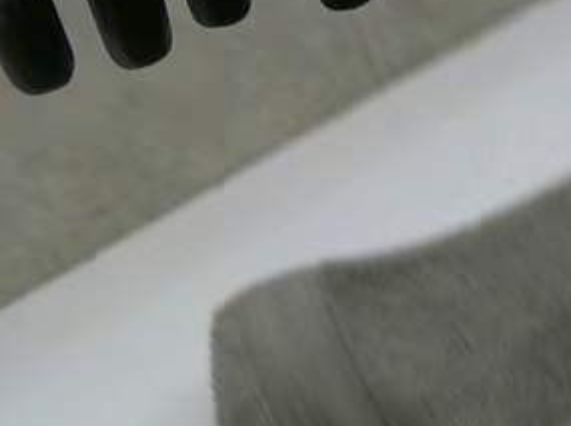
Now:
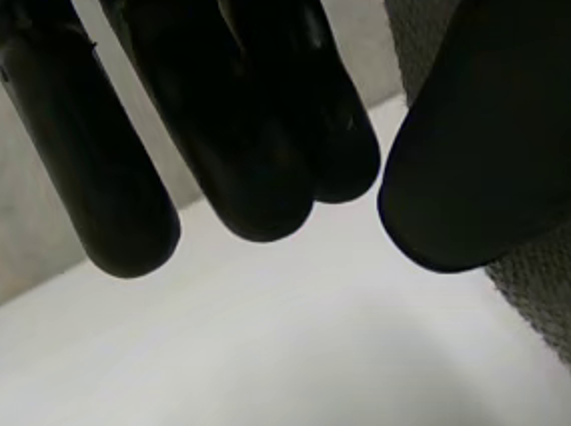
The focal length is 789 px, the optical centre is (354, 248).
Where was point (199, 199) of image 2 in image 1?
[53, 280]
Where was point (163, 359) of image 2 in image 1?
out of view
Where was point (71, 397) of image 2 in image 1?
out of view
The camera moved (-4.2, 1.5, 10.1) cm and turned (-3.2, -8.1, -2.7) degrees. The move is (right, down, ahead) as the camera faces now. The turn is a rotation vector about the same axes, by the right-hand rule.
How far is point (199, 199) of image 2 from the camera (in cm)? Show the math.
Same point in image 1: (53, 280)
Lens distortion: small
Without the rotation = (53, 280) rotated by (3.2, 8.1, 2.7) degrees = (175, 224)
Shift in y = 224 - 199 = 25 px
Pixels from centre = 224 - 248 = -24 px
Depth = (focal length * move down - pixels from centre * move ahead) / shift = (789 * 1.5 - (-24) * 10.1) / 25 = (1183.5 - (-242.4)) / 25 = 1425.9 / 25 = 57.0 cm
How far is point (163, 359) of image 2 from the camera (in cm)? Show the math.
Same point in image 1: out of view, so can't triangulate
Depth ≈ 36.1 cm
